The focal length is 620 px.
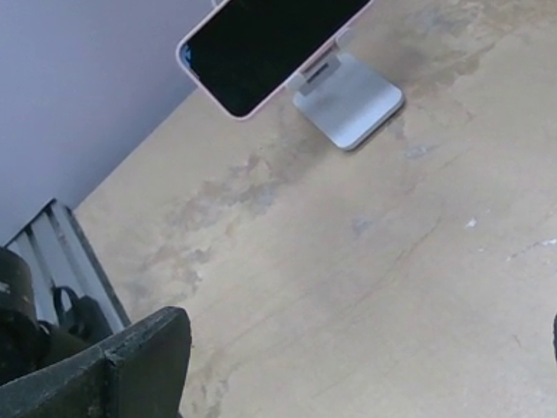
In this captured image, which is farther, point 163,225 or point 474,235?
point 163,225

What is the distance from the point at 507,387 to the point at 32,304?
0.995ft

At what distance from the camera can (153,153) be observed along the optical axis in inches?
26.48

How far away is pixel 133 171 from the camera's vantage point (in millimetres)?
675

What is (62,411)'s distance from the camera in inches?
3.69

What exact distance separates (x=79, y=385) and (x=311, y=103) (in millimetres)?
463

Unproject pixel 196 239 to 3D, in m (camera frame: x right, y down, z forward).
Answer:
(-0.066, 0.027, 0.541)

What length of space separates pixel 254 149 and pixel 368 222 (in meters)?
0.171

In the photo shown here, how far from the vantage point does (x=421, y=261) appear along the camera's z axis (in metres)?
0.386

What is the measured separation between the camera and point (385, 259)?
0.404 m

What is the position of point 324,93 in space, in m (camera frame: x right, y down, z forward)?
(0.041, -0.098, 0.543)

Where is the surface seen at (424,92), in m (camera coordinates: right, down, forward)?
(0.114, -0.091, 0.480)

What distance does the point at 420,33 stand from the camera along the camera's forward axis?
0.529m

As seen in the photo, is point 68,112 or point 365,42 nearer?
point 365,42

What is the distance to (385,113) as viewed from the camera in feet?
1.573

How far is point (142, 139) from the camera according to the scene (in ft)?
2.414

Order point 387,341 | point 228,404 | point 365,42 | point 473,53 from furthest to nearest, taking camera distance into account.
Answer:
point 365,42
point 473,53
point 228,404
point 387,341

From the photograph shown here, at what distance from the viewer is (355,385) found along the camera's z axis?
36.2cm

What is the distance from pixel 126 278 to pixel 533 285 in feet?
1.190

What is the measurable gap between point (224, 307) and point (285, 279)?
0.055 m

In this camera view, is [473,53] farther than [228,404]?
Yes

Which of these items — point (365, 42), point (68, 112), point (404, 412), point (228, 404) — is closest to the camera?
point (404, 412)

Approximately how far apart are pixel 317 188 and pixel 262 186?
0.060 m
